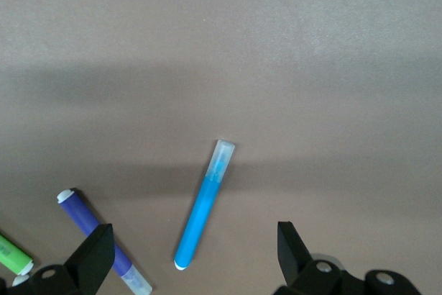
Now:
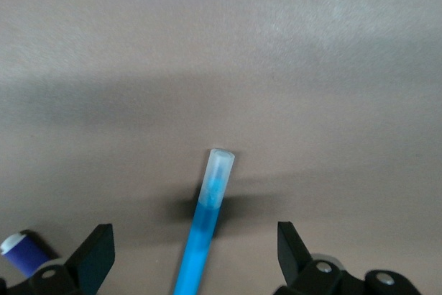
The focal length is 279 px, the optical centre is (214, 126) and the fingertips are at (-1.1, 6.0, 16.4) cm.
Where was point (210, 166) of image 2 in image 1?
[216, 151]
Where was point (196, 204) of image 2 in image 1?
[203, 178]
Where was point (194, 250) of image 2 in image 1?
[199, 210]
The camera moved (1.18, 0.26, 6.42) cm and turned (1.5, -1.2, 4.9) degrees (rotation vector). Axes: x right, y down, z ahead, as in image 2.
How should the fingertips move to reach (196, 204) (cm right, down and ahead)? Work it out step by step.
Same point in image 1: (203, 178)
Lens distortion: small
Without the rotation = (203, 178) rotated by (-1.5, 1.2, -4.9) degrees = (214, 186)
Parallax in x = 214 - 196 = 18 px
Pixels from centre = 214 - 214 = 0 px
Depth = (focal length × move right - pixels from centre × move ahead) / parallax = (279 × 1.18 - 0 × 6.42) / 18 = (329.22 - 0) / 18 = 329.22 / 18 = 18.3 cm
Right of the camera = (x - centre x) × depth / focal length = (196 - 214) × 18.3 / 279 = -1.2 cm
Down from the camera = (y - centre y) × depth / focal length = (204 - 126) × 18.3 / 279 = 5.1 cm
From the fingertips = (right, down, depth) - fingertips = (-1.2, 5.1, 18.3) - (-1.1, 6.0, 16.4) = (-0.1, -0.9, 1.9) cm
Would the fingertips close on that exact spot? no
